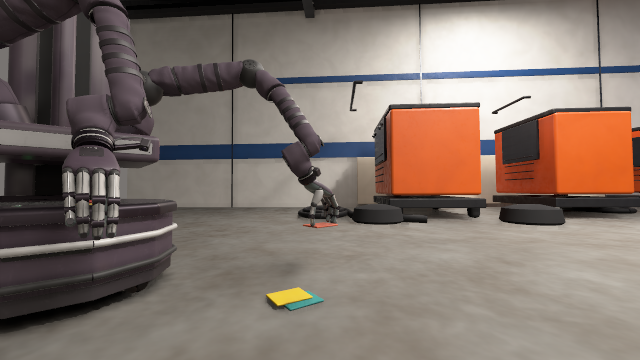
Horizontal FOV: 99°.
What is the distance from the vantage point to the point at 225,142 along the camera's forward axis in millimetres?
4475

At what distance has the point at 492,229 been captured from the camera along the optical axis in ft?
6.266

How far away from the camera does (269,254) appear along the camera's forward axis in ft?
4.000

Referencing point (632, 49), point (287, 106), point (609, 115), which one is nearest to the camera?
point (287, 106)

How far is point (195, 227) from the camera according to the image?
6.891 feet

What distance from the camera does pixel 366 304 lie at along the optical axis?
0.687 metres

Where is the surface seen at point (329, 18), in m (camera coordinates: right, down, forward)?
(0.153, -2.598, 4.418)

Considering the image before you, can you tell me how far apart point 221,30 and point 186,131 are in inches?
69.58

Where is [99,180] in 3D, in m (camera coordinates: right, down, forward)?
(-0.358, 0.001, 0.446)

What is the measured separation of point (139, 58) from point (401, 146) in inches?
182.50

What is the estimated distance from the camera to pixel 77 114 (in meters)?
0.528

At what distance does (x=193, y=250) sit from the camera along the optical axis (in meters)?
1.308

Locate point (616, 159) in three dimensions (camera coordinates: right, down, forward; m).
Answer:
(2.802, -0.194, 2.595)

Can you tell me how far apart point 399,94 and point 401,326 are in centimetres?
421.1

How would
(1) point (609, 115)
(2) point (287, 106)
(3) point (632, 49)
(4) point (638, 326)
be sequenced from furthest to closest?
(3) point (632, 49)
(1) point (609, 115)
(2) point (287, 106)
(4) point (638, 326)

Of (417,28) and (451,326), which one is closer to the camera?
(451,326)

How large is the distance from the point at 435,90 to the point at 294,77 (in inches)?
87.45

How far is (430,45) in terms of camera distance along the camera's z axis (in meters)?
4.291

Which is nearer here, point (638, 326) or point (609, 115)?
point (638, 326)

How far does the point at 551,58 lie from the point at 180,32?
5885mm

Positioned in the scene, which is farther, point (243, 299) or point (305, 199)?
point (305, 199)

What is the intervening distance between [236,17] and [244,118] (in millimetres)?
1688

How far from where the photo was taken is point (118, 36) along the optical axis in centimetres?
60.0
